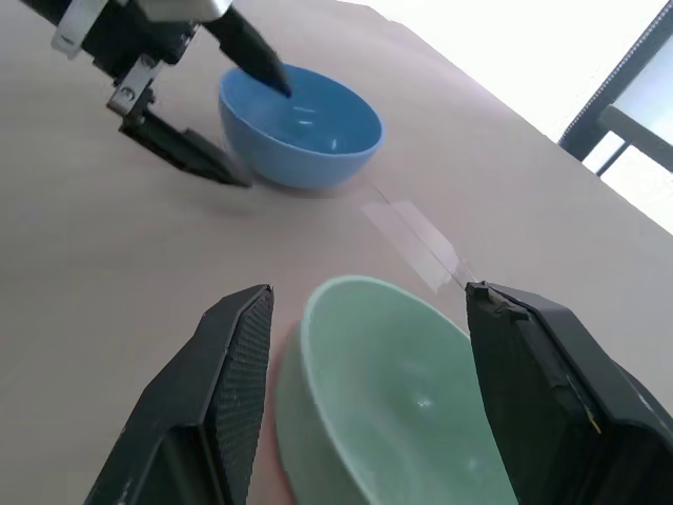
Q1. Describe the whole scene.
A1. Two black fingers of a gripper are in the foreground, with a light green bowl between them. Farther back on a pale, plain surface, a second black gripper reaches in from the upper left beside a blue bowl. Clear tape is stuck to the surface, and a bright area lies beyond its edge at the upper right.

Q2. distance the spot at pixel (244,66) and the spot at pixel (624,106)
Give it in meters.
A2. 0.893 m

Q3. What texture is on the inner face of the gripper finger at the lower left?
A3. A fine grid-like, bumpy texture

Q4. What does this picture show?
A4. It shows two robot grippers over a pale surface, one near a light green bowl and the other beside a blue bowl.

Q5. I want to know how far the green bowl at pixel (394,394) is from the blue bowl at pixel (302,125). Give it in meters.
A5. 0.245 m

